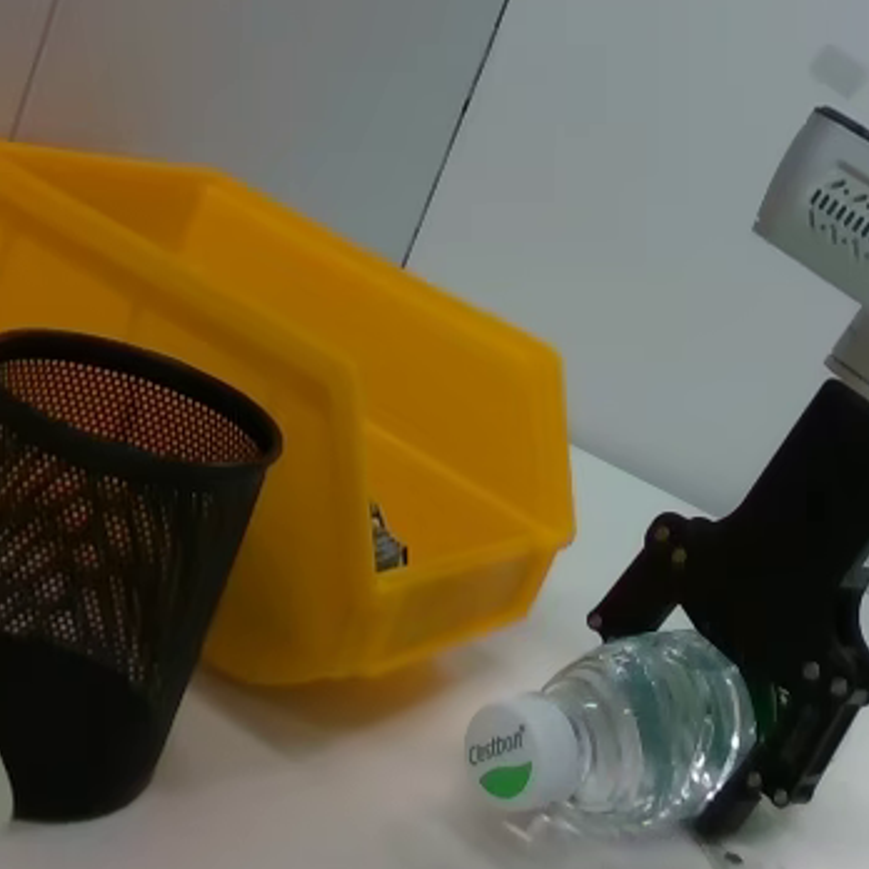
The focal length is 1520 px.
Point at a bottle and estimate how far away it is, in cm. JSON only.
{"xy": [633, 735], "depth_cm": 46.0}
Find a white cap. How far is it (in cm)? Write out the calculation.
Position in the image: (523, 752)
Edges: (506, 699), (538, 807)
Apparent size = √((538 − 506)² + (807 − 699)²) = 113 px
Physical size ≈ 3.1 cm
Depth = focal length × physical size / apparent size = 1520 × 3.1 / 113 = 41.7 cm
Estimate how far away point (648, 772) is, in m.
0.462
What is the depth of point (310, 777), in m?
0.460
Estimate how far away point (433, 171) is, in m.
0.914
